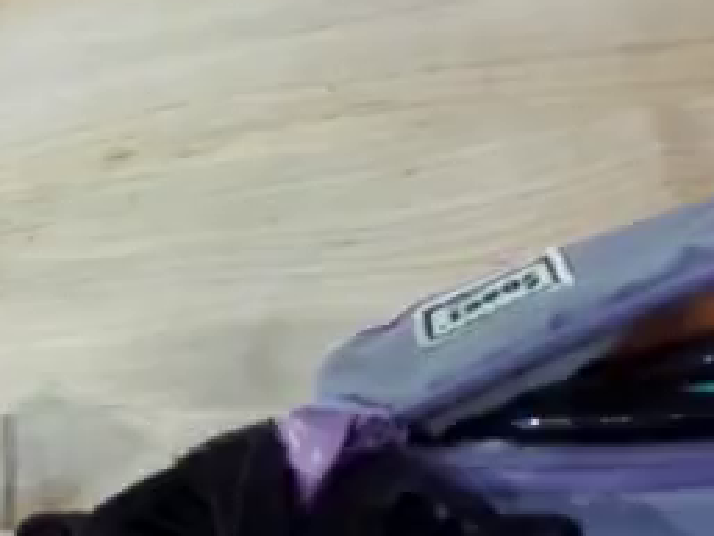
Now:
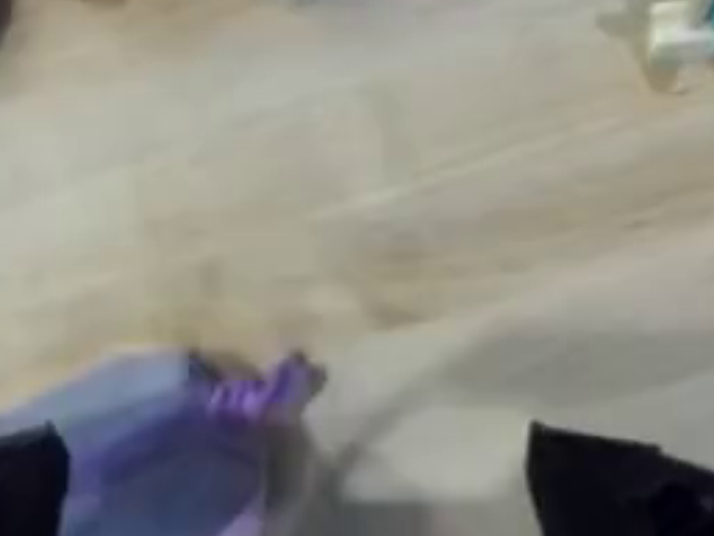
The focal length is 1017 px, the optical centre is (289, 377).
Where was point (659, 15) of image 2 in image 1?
out of view
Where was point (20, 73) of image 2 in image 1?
out of view
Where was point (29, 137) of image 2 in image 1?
out of view
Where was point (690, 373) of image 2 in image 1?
out of view
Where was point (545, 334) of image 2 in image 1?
out of view
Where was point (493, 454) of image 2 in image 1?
out of view
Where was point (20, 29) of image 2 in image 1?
out of view
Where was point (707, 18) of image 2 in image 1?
out of view
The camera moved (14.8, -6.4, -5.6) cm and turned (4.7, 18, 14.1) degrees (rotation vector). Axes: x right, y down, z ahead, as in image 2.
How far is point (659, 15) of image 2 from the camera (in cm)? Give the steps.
In image 1: out of view, so can't triangulate
Depth ~ 34.5 cm
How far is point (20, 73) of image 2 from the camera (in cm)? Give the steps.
In image 1: out of view, so can't triangulate
Depth ~ 39.8 cm
